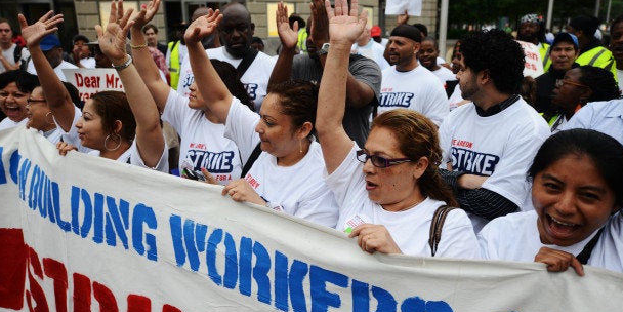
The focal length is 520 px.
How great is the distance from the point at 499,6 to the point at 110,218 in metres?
40.4

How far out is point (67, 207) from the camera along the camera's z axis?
8.78ft

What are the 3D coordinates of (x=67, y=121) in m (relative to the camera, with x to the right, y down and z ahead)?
(-1.58, -0.22, 3.33)

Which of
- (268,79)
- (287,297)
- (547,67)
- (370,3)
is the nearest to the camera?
(287,297)

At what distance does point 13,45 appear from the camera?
781cm

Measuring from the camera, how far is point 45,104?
134 inches

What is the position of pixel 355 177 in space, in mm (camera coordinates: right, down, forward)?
(179, 86, 2121)

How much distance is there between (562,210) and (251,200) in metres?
1.15

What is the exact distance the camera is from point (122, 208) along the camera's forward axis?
2452 millimetres

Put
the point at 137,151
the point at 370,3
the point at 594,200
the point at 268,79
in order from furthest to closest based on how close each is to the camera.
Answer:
the point at 370,3 > the point at 268,79 > the point at 137,151 > the point at 594,200

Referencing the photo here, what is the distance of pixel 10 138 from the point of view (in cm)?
314

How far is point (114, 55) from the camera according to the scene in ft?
8.97

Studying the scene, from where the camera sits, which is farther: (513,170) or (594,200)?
(513,170)

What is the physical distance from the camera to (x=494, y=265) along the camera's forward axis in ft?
5.20

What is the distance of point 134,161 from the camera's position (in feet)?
9.15

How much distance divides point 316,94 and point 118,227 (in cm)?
113

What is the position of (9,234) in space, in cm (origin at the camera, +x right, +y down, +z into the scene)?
(-182, 47, 311)

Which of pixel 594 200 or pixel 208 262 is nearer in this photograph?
pixel 594 200

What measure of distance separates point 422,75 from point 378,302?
297 centimetres

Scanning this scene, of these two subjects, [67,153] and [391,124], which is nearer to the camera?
[391,124]

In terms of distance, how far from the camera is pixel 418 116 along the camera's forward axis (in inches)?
79.8

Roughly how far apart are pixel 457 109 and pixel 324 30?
89 cm

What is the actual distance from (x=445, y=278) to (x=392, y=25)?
74.8ft
